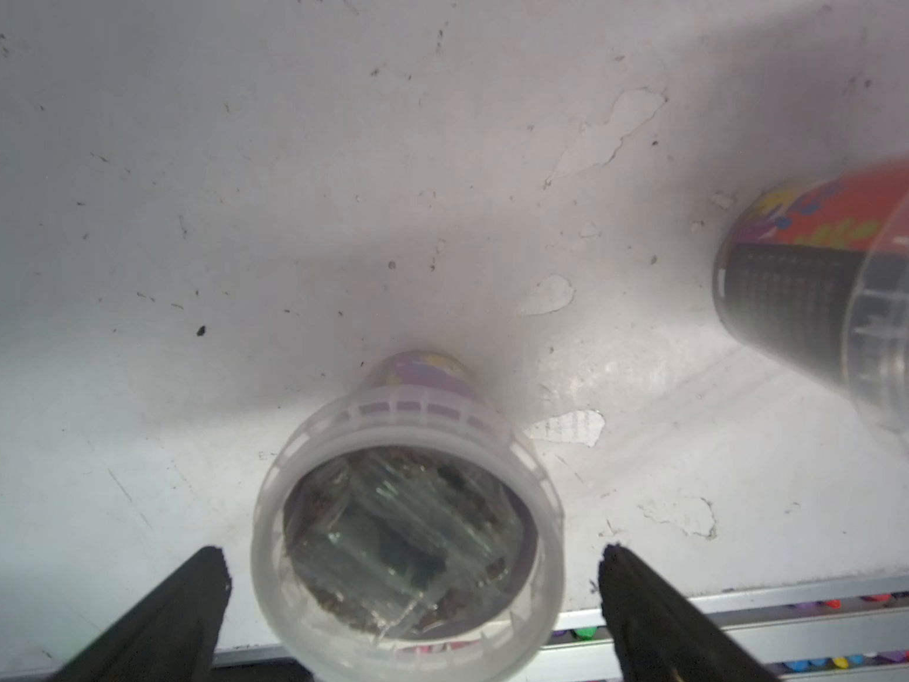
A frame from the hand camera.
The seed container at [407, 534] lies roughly 0.5 inches from the fingertips.
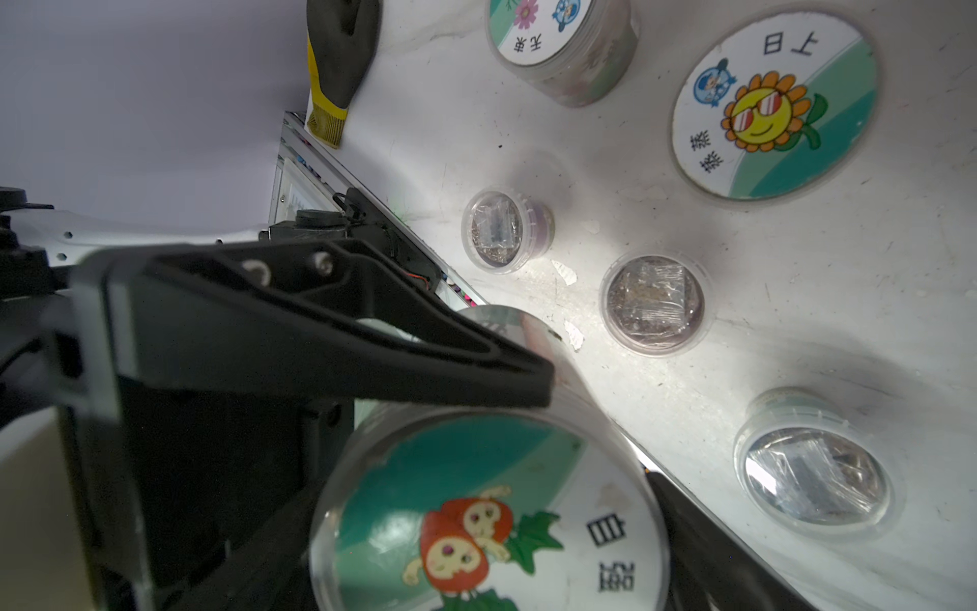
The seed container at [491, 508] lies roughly 0.8 inches from the fingertips.
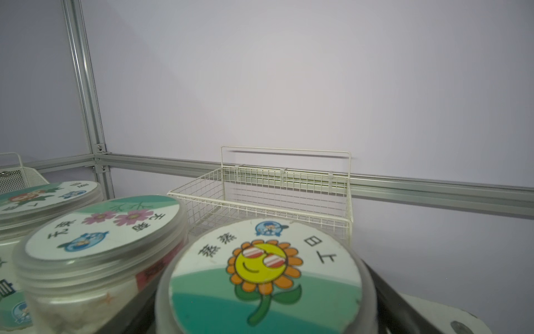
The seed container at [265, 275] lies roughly 1.1 inches from the fingertips.
